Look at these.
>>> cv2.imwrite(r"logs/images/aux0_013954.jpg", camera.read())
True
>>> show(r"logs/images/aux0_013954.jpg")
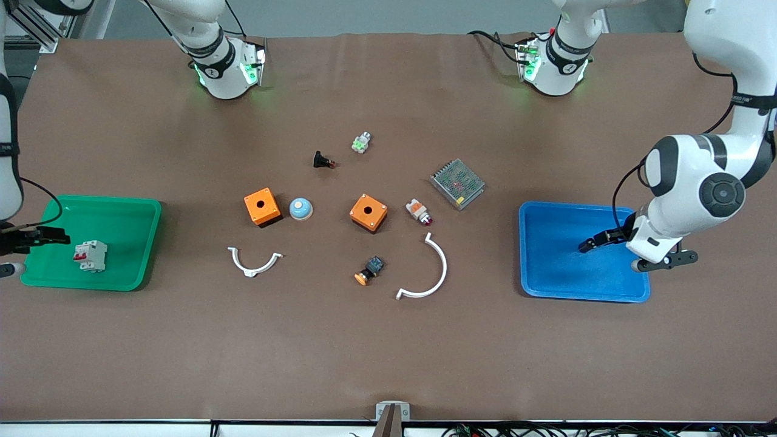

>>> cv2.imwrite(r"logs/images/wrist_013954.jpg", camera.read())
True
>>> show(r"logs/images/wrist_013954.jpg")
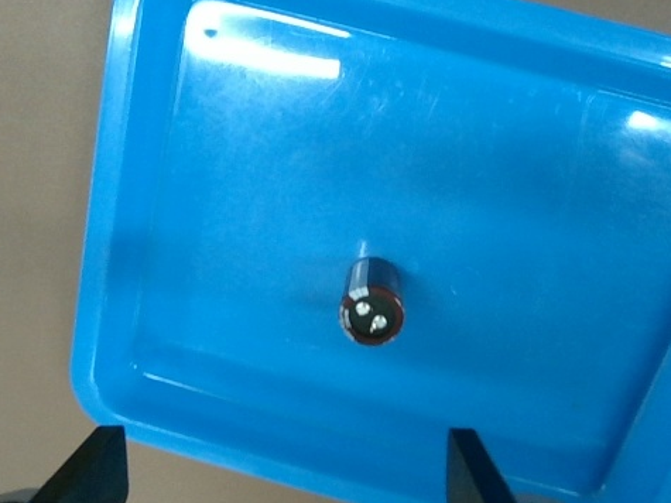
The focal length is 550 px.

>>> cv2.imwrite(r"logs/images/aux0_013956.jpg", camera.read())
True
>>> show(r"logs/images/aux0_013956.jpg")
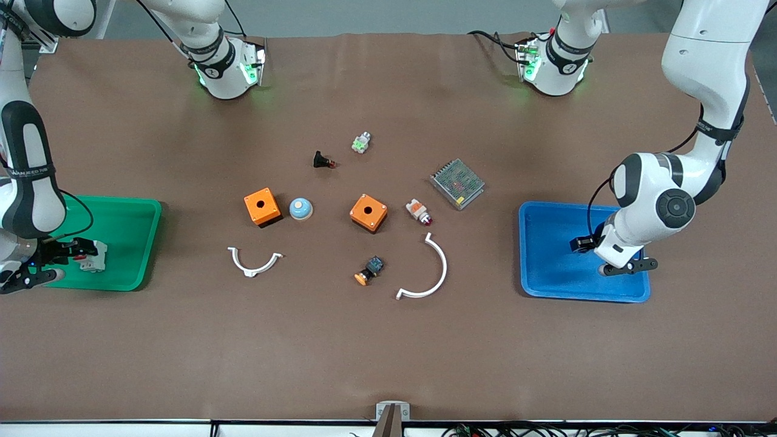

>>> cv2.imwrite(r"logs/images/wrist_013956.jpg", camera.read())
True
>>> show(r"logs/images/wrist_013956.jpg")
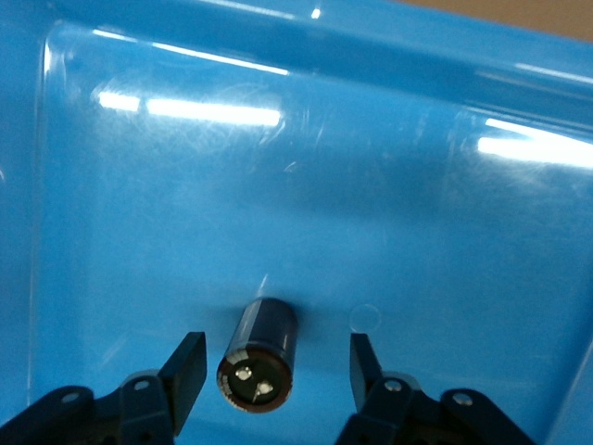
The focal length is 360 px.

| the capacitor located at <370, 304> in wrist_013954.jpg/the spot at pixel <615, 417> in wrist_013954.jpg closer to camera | The capacitor located at <370, 304> in wrist_013954.jpg. |
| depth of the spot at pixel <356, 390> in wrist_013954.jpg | 12.5 inches. |
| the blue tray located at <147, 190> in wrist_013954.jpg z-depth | 11.3 inches. |
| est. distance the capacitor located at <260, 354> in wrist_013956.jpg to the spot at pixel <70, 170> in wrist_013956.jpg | 5.0 inches. |
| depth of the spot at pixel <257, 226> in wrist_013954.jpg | 11.6 inches. |
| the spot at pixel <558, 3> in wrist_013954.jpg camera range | 10.1 inches. |
